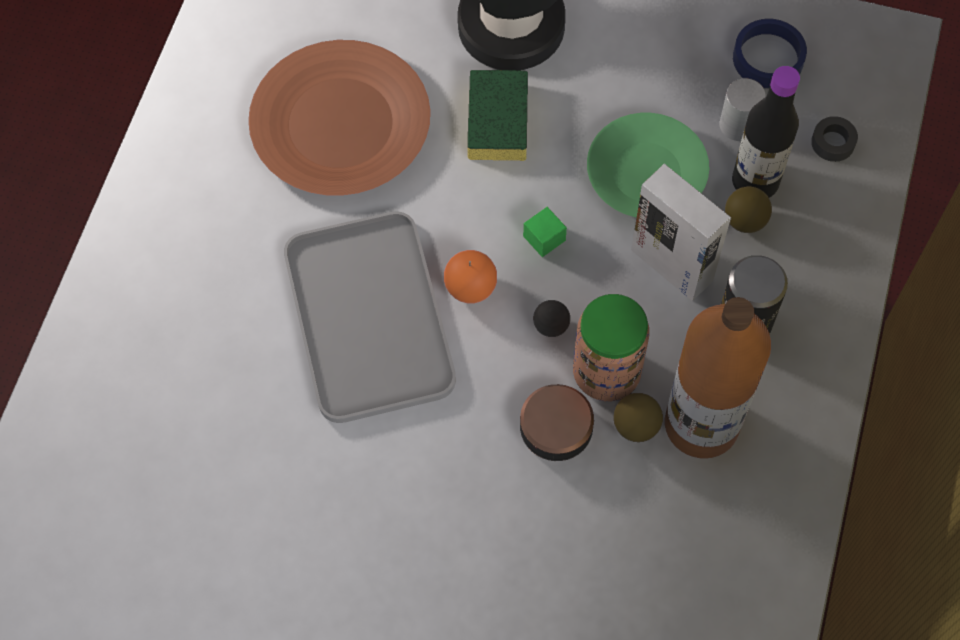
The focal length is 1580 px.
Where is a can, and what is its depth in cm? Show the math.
Position in the image: (556, 422)
Edges: (557, 384), (557, 460)
Apparent size = 460 - 384 = 76 px
Real size ≈ 8.9 cm
Depth = focal length * real size / apparent size = 1580 * 8.9 / 76 = 185.0 cm
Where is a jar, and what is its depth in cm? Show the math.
Position in the image: (610, 347)
Edges: (576, 341), (645, 353)
Apparent size = sqrt((645 - 576)^2 + (353 - 341)^2) = 70 px
Real size ≈ 7.7 cm
Depth = focal length * real size / apparent size = 1580 * 7.7 / 70 = 173.8 cm
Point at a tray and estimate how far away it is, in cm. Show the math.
Position in the image: (369, 317)
Edges: (302, 332), (435, 300)
Apparent size = sqrt((435 - 302)^2 + (332 - 300)^2) = 137 px
Real size ≈ 16.3 cm
Depth = focal length * real size / apparent size = 1580 * 16.3 / 137 = 188.0 cm
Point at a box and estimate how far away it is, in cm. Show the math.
Position in the image: (679, 232)
Edges: (640, 199), (717, 264)
Apparent size = sqrt((717 - 640)^2 + (264 - 199)^2) = 101 px
Real size ≈ 12.2 cm
Depth = focal length * real size / apparent size = 1580 * 12.2 / 101 = 190.9 cm
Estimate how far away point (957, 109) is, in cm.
308.0
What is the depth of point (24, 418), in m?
1.86
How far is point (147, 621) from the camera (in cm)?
175.7
